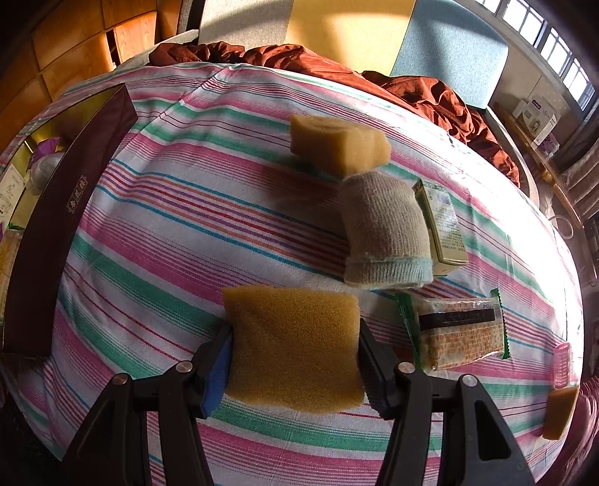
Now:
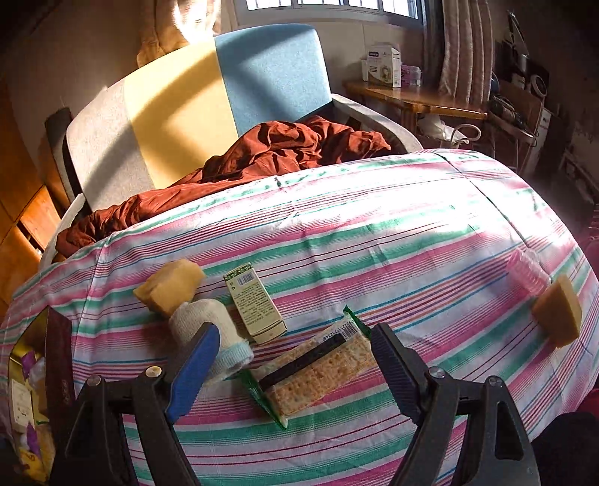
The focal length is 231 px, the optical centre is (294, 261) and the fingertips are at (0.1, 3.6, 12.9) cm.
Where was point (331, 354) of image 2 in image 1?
[484, 325]
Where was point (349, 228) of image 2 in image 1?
[498, 225]
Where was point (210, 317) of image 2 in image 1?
[416, 210]
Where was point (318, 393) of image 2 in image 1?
[467, 358]
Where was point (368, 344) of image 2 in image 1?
[503, 334]
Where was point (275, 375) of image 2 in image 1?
[442, 317]
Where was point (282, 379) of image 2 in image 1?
[445, 326]
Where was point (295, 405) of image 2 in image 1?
[447, 362]
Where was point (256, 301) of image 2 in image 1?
[451, 229]
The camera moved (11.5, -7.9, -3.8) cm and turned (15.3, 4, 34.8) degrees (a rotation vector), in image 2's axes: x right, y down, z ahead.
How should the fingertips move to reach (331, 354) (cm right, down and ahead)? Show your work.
Same point in image 1: (484, 325)
Lens distortion: too large to triangulate
Depth by eye ≈ 16.5 cm
Right of the camera ≈ 2.8 cm
Down from the camera ≈ 7.2 cm
Offset = (right, down, depth) − fingertips = (2.8, 7.2, 16.5) − (0.1, 3.6, 12.9) = (2.7, 3.6, 3.6) cm
Between the fingers? no
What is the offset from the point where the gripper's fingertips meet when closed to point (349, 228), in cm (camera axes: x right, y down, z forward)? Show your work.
Same point in image 1: (498, 225)
Lens distortion: too large to triangulate
Depth by eye ≈ 27.4 cm
Right of the camera ≈ 6.8 cm
Down from the camera ≈ -4.0 cm
Offset = (right, down, depth) − fingertips = (6.8, -4.0, 27.4) − (0.1, 3.6, 12.9) = (6.7, -7.6, 14.5) cm
Between the fingers? no
